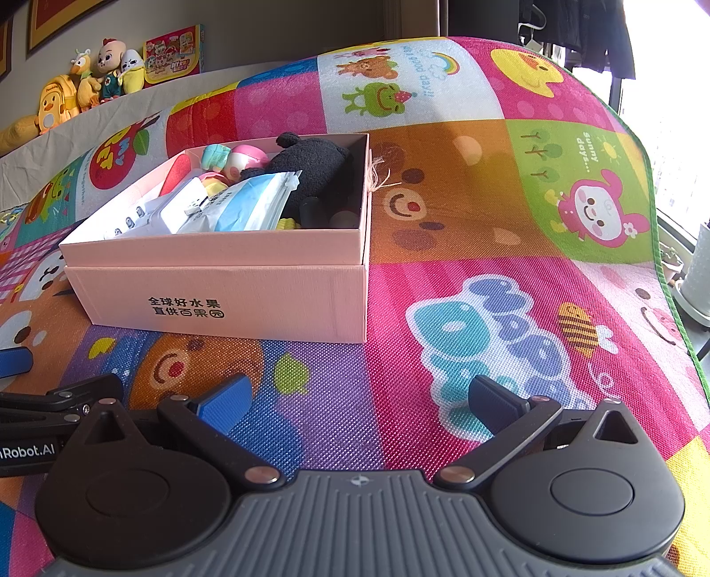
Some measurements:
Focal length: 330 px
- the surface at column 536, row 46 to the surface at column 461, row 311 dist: 142.5 cm
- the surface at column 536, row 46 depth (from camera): 91.4 cm
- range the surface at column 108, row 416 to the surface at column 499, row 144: 39.1 cm
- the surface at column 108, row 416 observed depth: 6.4 cm
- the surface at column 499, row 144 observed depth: 31.6 cm
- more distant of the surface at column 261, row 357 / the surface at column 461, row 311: The surface at column 461, row 311
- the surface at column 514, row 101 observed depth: 31.6 cm
